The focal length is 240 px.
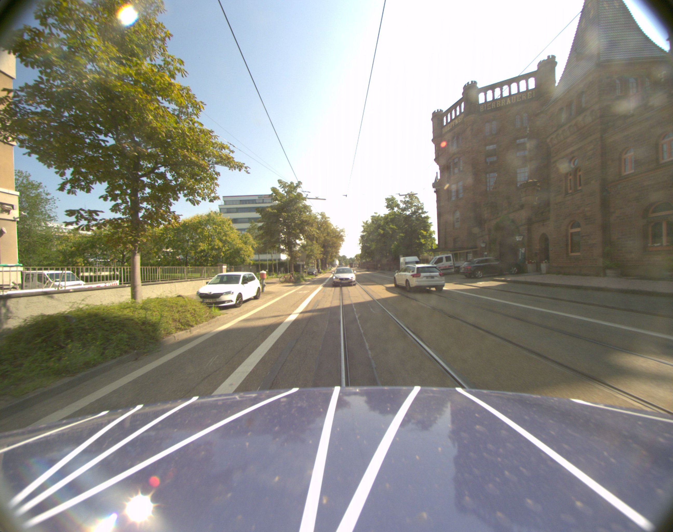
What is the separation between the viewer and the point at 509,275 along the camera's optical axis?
19.5 meters

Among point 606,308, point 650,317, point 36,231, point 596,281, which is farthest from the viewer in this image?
point 36,231

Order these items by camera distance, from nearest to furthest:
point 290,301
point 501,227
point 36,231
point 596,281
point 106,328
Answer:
point 106,328 < point 290,301 < point 596,281 < point 501,227 < point 36,231

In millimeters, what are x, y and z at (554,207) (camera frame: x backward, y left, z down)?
(-16373, -15031, -4241)

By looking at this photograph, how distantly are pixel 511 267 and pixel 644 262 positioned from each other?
7878mm

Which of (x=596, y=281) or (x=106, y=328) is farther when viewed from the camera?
(x=596, y=281)

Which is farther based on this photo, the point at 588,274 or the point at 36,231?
the point at 36,231

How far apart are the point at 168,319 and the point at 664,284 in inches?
741

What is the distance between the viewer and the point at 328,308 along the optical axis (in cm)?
918

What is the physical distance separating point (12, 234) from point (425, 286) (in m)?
22.2

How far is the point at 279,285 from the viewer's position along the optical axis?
882 inches

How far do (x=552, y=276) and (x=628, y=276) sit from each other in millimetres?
3877

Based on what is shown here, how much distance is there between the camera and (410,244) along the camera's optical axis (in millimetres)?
62279

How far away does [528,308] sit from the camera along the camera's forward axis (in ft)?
26.1

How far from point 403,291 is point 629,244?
11.7 m

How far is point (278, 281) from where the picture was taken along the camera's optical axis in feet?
88.2

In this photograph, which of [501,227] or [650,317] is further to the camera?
[501,227]

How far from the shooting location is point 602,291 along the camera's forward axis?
9.89 metres

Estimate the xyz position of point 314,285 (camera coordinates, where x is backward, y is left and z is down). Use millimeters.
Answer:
(-20344, 1980, 1471)

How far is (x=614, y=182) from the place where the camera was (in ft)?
41.9

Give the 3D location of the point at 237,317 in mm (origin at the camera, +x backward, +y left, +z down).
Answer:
(-8715, 3690, 1785)

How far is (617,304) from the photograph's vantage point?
822 cm

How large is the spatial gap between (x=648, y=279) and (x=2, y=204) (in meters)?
33.2
